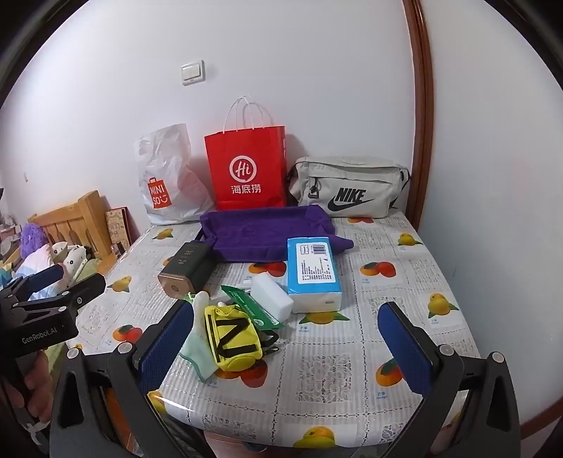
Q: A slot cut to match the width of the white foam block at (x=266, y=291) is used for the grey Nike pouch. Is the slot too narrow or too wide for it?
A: Too narrow
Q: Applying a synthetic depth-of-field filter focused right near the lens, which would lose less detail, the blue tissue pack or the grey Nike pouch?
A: The blue tissue pack
